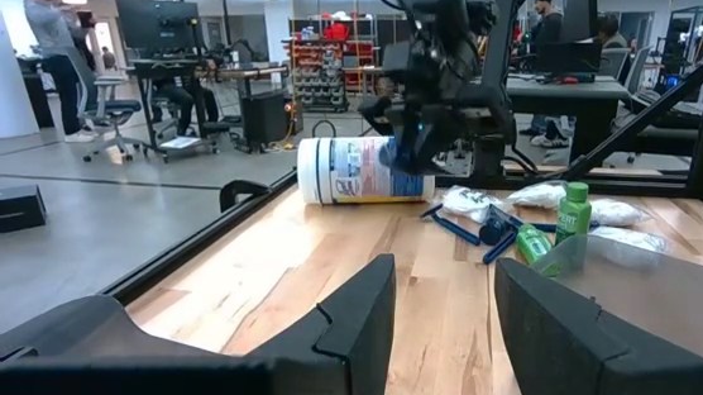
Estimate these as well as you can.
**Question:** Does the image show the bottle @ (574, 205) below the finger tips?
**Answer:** no

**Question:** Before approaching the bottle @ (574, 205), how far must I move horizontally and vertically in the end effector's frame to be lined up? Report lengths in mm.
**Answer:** right: 133 millimeters; down: 69 millimeters

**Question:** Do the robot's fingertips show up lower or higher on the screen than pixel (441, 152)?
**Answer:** lower

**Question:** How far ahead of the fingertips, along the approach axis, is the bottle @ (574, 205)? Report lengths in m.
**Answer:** 0.236 meters

